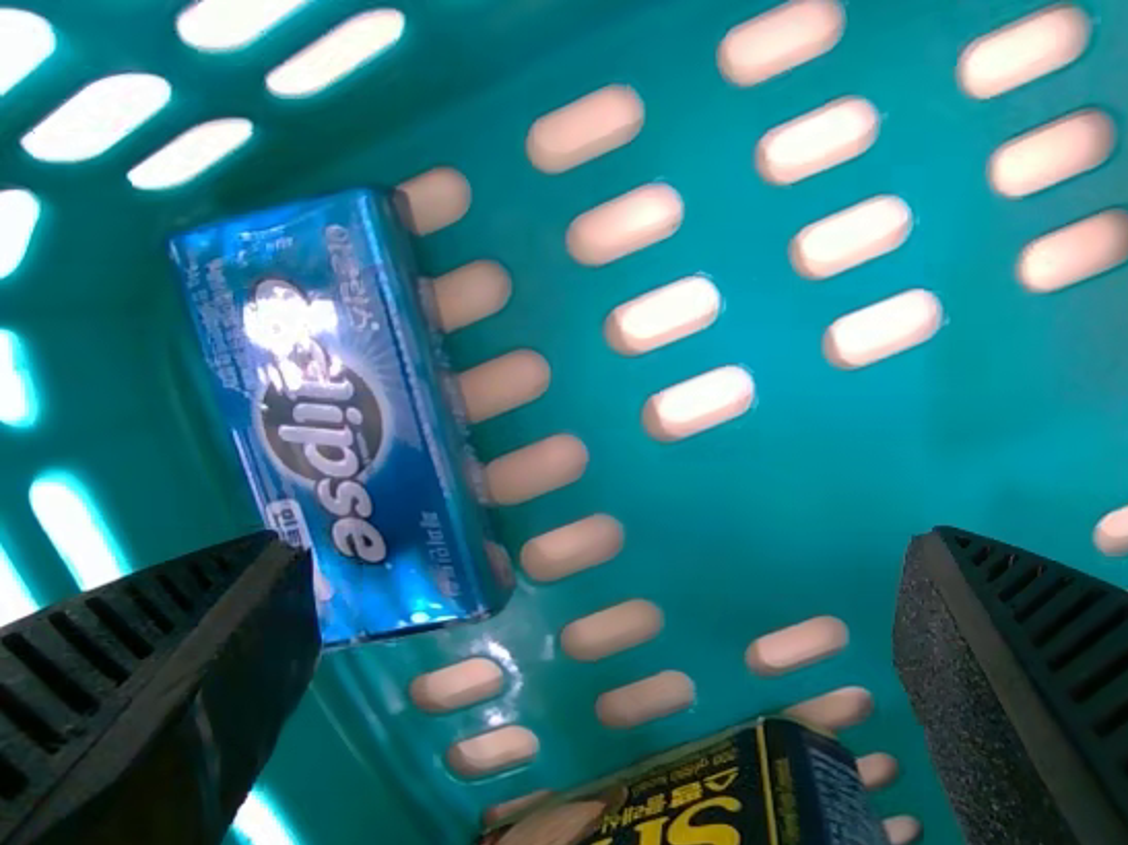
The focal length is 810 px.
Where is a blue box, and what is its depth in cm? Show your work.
Pixel: (341, 407)
Edges: (280, 207), (412, 631)
Size in pixels = √((412 - 280)² + (631 - 207)²) = 444 px
Physical size ≈ 7.6 cm
Distance = focal length · physical size / size in pixels = 810 · 7.6 / 444 = 13.9 cm
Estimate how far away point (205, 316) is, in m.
0.136
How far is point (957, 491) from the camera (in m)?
0.156
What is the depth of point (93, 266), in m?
0.139
